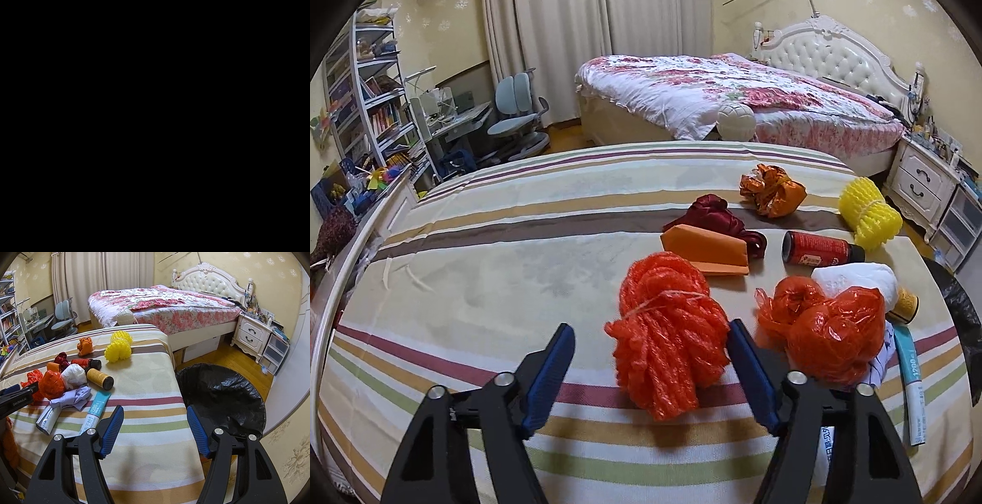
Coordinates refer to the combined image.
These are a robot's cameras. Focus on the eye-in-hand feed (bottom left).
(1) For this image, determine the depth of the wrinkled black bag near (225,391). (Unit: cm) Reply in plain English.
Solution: Seen from the camera, the wrinkled black bag near (225,391) lies at a depth of 33.3 centimetres.
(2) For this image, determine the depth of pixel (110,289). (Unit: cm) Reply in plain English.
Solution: Seen from the camera, pixel (110,289) lies at a depth of 210.9 centimetres.
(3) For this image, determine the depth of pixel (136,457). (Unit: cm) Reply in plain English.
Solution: Seen from the camera, pixel (136,457) lies at a depth of 12.0 centimetres.
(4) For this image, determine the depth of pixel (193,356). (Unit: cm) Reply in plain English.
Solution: Seen from the camera, pixel (193,356) lies at a depth of 128.9 centimetres.
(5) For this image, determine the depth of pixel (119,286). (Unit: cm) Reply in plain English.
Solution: Seen from the camera, pixel (119,286) lies at a depth of 218.1 centimetres.
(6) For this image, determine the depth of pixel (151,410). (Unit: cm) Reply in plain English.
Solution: Seen from the camera, pixel (151,410) lies at a depth of 16.8 centimetres.
